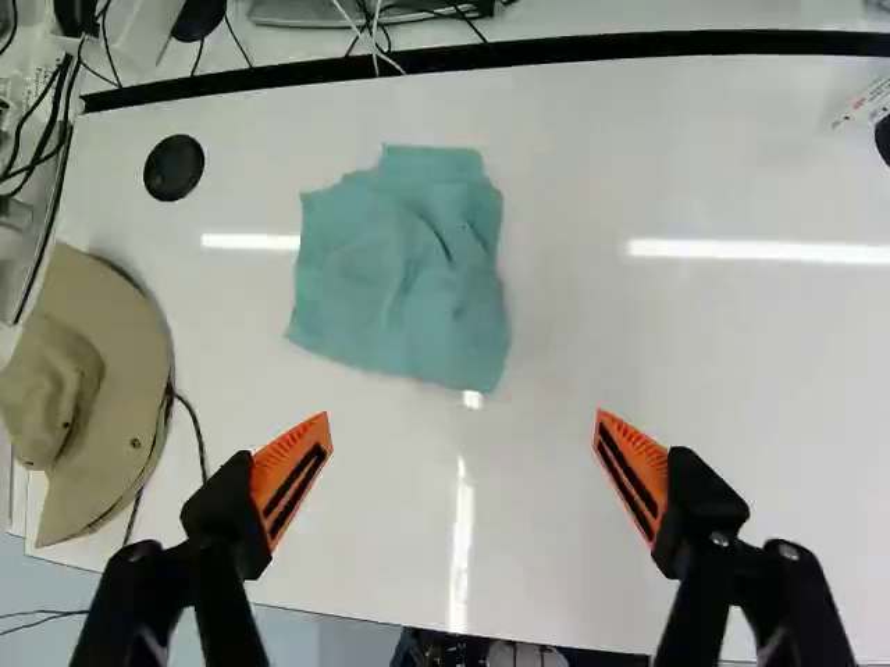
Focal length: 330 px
### Determine whether the round black disc @ (174, 166) or the green towel is closer to the camera.
the green towel

### What distance separates the hat from the camera?
around 0.357 m

### Let me know whether the green towel exceeds 0.5 m in width. True or false?
false

